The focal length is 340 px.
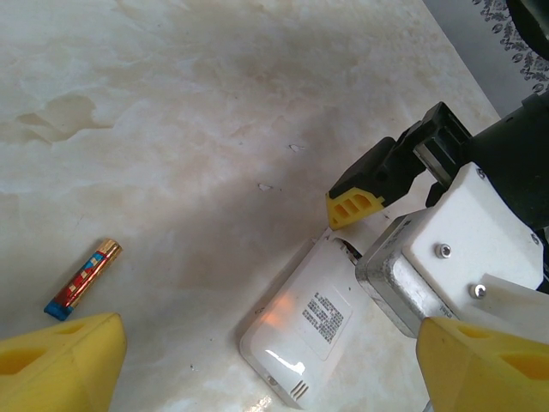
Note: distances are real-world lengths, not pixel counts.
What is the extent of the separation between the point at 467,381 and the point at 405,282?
49mm

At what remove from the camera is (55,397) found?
0.215 feet

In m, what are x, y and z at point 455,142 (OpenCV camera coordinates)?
(0.097, -0.035, 0.174)

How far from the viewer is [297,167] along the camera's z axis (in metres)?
0.266

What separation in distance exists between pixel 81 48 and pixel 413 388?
12.71 inches

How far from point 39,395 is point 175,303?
0.402ft

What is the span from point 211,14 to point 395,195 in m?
0.220

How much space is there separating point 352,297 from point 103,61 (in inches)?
8.78

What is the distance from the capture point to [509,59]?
0.558 m

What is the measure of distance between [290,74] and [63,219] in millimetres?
224

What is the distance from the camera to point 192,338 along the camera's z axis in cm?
18.0

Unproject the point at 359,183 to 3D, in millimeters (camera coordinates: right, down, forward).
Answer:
(52, -15, 193)

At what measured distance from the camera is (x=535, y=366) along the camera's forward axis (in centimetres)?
7.1

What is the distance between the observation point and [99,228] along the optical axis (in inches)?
6.98

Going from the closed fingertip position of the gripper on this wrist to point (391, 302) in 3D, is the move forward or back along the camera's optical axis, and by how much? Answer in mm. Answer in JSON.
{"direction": "forward", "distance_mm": 35}

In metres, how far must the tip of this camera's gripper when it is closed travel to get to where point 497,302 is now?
0.083

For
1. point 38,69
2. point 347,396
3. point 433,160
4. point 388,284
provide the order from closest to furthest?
point 388,284 < point 433,160 < point 38,69 < point 347,396

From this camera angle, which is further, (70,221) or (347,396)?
(347,396)

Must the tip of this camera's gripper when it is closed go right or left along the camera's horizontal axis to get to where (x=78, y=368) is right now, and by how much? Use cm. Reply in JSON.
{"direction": "left", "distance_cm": 4.2}

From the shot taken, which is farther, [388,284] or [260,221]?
[260,221]

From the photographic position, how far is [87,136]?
0.192 m

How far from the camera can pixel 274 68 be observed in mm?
298

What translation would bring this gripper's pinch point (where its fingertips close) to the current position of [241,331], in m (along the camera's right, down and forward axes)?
(-0.017, 0.037, 0.101)

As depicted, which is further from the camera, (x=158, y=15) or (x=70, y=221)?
(x=158, y=15)

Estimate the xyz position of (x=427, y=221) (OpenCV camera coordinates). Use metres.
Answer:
(0.059, 0.005, 0.126)

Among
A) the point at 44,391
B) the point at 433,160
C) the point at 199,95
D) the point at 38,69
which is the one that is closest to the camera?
the point at 44,391

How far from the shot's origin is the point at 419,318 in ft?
0.389
